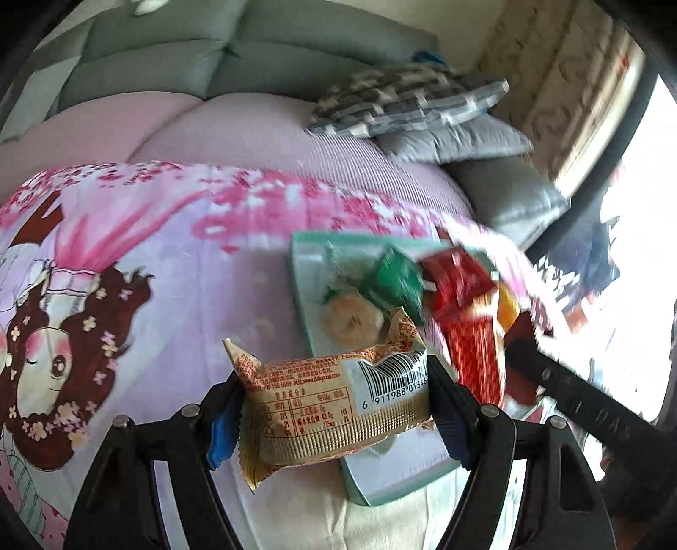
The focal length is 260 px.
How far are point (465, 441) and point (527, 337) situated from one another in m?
0.096

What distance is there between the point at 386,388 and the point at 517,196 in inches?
24.53

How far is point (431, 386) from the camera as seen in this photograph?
0.297 ft

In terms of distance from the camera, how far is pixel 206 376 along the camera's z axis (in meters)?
0.159

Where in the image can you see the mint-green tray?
(296, 271)

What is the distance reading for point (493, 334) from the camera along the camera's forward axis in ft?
0.679

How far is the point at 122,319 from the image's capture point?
0.155 metres

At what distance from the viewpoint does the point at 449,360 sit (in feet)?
0.644

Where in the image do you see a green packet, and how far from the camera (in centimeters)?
(396, 279), 18.4 centimeters

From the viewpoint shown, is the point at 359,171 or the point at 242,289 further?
the point at 359,171

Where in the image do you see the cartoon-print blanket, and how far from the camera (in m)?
(127, 262), 0.183 m

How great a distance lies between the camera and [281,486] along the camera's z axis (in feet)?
0.430

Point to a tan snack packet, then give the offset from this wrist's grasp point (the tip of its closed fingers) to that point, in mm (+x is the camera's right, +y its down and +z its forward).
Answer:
(334, 402), offset (-1, 1, -53)

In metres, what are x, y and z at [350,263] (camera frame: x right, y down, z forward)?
(0.012, -0.025, 0.233)

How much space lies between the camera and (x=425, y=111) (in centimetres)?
39.7

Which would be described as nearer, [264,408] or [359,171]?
[264,408]

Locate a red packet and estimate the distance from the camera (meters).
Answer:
(461, 288), 0.202 meters

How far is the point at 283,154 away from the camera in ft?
1.246

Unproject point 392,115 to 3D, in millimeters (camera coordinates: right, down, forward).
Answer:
(109, -346, 417)

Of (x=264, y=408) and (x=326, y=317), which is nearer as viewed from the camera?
(x=264, y=408)

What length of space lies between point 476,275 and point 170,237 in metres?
0.291

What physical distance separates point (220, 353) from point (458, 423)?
6.39 inches
